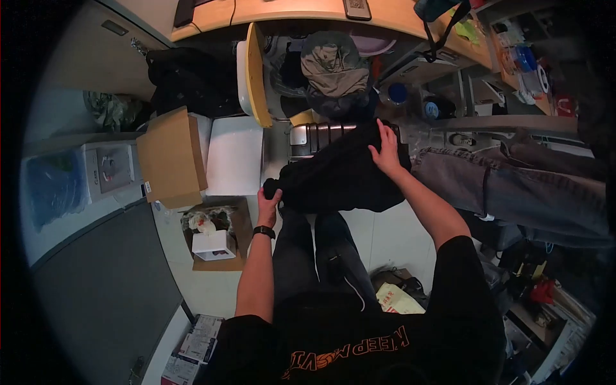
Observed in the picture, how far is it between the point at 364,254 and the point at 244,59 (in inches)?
57.57

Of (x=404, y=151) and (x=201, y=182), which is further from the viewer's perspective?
(x=201, y=182)

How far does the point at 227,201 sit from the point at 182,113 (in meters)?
0.565

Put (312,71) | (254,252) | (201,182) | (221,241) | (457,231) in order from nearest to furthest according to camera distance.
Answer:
(457,231) < (254,252) < (312,71) < (201,182) < (221,241)

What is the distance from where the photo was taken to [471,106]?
81.4 centimetres

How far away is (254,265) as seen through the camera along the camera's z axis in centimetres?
43.3

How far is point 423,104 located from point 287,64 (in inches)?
36.70

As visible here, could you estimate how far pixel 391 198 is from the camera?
0.707m

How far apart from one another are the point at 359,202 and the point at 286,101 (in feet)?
1.720

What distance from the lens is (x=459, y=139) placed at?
128.3 cm

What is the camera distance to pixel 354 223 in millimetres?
1442

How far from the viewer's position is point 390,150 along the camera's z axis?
54.7 centimetres

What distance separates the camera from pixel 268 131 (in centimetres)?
120.6

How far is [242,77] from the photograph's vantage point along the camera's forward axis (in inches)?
18.00

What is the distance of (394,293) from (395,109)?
1250 millimetres

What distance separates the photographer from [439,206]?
1.163 ft

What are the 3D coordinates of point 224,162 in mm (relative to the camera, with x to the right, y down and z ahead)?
(-491, -140, 898)

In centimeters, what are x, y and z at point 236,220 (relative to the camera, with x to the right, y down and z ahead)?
(-48.2, 16.6, 102.5)

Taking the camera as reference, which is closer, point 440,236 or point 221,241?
point 440,236

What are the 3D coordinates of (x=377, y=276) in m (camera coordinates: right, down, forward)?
(0.457, 0.705, 1.477)

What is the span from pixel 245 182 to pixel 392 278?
128.9 centimetres

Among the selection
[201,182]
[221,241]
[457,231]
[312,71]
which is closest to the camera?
[457,231]

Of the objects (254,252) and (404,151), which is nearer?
(254,252)
